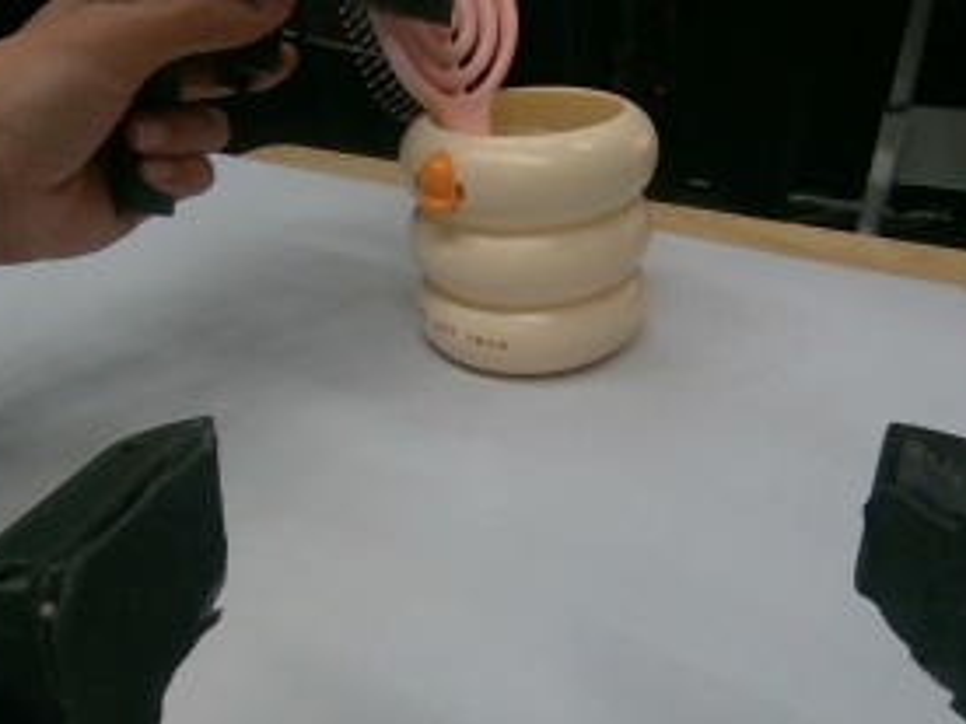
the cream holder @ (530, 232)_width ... 9.6cm.
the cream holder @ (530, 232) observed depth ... 28.7cm.
